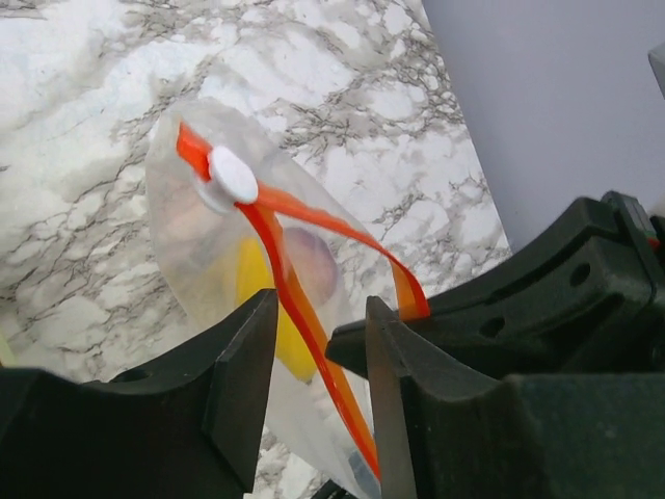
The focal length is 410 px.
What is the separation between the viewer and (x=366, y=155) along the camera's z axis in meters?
0.489

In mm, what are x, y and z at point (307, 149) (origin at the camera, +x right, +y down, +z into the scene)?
(-30, -113, 438)

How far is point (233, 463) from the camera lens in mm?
88

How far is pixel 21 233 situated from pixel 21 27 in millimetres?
153

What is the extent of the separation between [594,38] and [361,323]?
0.524 meters

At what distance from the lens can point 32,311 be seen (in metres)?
0.284

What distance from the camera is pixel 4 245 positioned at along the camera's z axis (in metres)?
0.278

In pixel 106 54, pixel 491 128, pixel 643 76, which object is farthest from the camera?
pixel 491 128

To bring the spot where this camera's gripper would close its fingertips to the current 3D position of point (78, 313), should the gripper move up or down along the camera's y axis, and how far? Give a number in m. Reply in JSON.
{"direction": "down", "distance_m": 0.025}

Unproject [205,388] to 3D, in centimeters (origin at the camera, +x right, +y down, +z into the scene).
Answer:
(-2.3, 2.3, 7.1)

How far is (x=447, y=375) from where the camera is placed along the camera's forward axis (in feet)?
0.248

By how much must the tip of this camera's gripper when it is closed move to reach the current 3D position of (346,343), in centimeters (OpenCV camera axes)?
(1.1, 2.0, 2.8)

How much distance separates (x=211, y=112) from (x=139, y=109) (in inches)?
2.47

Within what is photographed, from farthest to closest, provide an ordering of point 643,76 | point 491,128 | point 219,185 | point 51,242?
point 491,128 > point 643,76 > point 51,242 > point 219,185

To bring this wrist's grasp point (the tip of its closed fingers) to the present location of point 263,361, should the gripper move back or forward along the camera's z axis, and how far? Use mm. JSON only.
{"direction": "back", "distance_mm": 28}

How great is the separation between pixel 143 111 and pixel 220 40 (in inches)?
4.40

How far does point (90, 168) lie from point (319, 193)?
0.212m

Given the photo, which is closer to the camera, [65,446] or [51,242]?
[65,446]

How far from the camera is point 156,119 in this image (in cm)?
34.8

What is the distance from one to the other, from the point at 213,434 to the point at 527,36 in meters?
0.629

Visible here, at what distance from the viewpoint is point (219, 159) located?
0.315ft

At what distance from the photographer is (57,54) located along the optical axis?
30.8cm

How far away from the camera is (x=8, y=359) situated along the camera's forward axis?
0.705ft

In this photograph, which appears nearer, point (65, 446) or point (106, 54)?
point (65, 446)

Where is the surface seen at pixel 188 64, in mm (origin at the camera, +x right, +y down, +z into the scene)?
(-134, -173, 369)

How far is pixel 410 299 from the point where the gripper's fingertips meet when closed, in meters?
0.038

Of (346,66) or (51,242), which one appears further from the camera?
(346,66)
